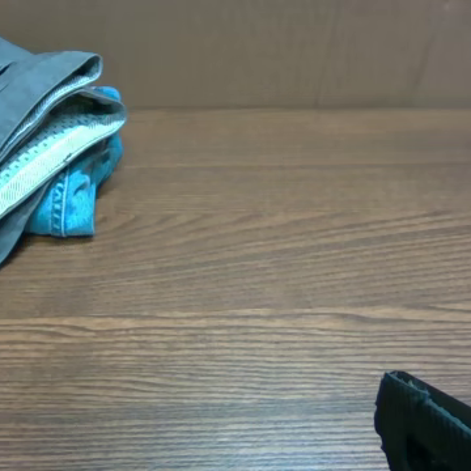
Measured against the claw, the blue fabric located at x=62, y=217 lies left.
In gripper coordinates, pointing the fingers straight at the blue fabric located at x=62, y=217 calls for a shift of 9.9 cm to the left and 7.2 cm down.
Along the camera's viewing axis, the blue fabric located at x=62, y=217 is 36.1 cm out.
